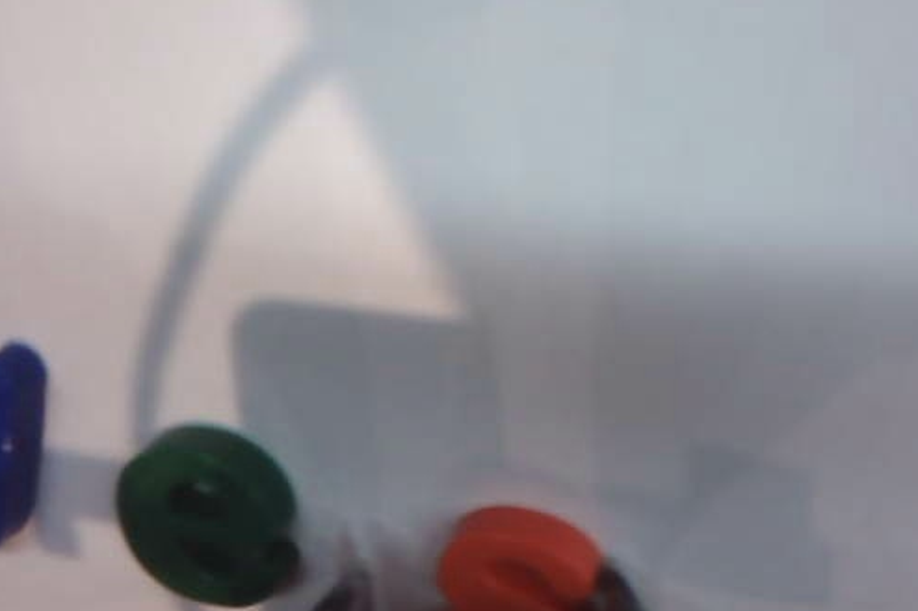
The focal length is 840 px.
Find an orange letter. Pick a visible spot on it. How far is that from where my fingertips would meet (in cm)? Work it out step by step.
Where the fingertips would meet: pixel (487, 586), depth ≈ 9.6 cm
Orange letter: pixel (515, 576), depth ≈ 9.4 cm
Ahead = object depth − fingertip depth = 9.4 − 9.6 = -0.2 cm
Right of the fingertips ≈ 0.3 cm
Down from the fingertips ≈ -0.2 cm
Total distance = √(ahead² + right² + down²) = √((-0.2)² + 0.3² + (-0.2)²) = 0.4 cm
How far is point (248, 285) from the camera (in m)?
0.096
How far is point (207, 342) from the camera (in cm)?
10.0
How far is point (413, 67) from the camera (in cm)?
8.4
